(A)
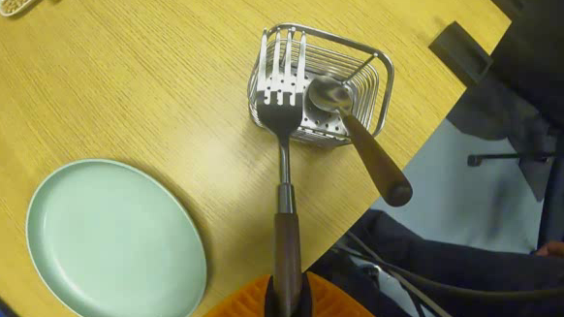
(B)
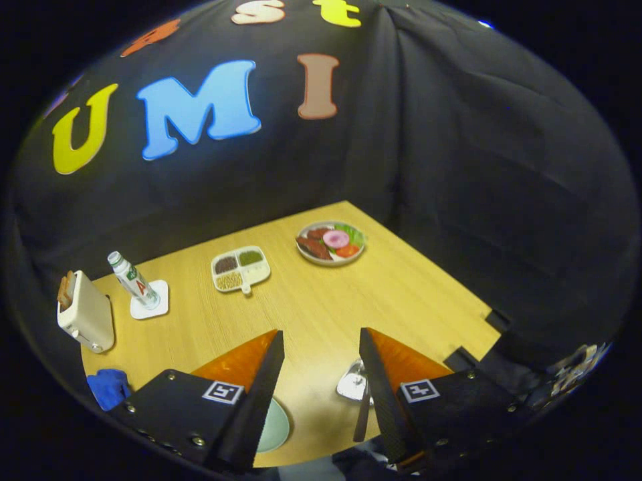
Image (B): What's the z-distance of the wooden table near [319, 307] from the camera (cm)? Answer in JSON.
{"value_cm": 45.8}
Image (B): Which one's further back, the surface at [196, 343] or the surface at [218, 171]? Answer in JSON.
{"value": "surface at [218, 171]"}
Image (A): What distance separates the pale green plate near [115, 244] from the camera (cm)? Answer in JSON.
{"value_cm": 27.3}
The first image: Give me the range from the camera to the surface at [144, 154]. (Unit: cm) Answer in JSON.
{"value_cm": 28.9}
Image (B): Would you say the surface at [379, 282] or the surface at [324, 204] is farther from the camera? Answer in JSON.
{"value": "surface at [324, 204]"}
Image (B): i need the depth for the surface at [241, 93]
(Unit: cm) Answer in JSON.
{"value_cm": 44.4}
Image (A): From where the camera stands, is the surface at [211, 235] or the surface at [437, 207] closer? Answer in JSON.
{"value": "surface at [211, 235]"}
